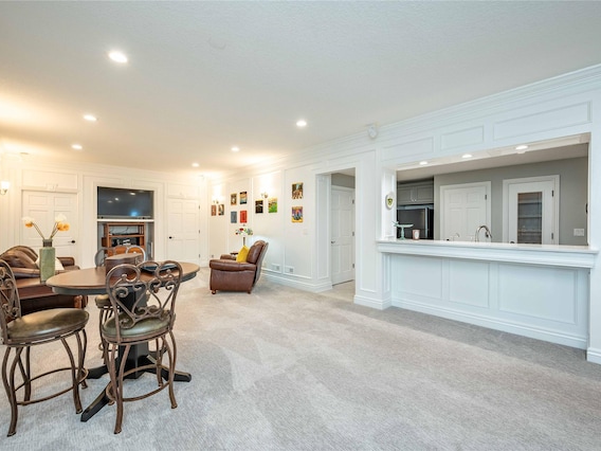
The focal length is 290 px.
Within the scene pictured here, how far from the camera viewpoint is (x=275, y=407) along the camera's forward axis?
2.02 m

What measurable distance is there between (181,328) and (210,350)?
31.1 inches

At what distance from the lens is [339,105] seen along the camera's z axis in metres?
3.49

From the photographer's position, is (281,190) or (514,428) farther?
(281,190)

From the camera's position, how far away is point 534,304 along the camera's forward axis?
3296mm

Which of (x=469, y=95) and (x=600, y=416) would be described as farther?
(x=469, y=95)

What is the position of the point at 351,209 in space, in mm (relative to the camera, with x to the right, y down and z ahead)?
(1117, -361, 6349)

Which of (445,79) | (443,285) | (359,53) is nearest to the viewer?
(359,53)

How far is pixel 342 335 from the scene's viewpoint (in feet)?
10.8

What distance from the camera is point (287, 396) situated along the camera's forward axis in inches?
84.2

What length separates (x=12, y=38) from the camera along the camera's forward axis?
217cm

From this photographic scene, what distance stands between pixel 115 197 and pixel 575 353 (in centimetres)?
853

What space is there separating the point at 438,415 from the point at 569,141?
9.86ft

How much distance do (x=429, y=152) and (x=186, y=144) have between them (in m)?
3.92

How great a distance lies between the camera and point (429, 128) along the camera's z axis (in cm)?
383

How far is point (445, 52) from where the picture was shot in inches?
96.0

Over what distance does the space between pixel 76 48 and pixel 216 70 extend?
108cm

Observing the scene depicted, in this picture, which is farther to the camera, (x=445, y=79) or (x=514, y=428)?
(x=445, y=79)

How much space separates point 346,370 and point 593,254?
2.50 meters

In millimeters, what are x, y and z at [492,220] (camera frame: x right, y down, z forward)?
(3776, -96, 5765)

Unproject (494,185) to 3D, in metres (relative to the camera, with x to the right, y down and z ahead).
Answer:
(3.81, -0.78, 5.75)

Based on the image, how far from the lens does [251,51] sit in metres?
2.38

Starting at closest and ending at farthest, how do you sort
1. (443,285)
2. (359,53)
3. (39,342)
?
(39,342) → (359,53) → (443,285)
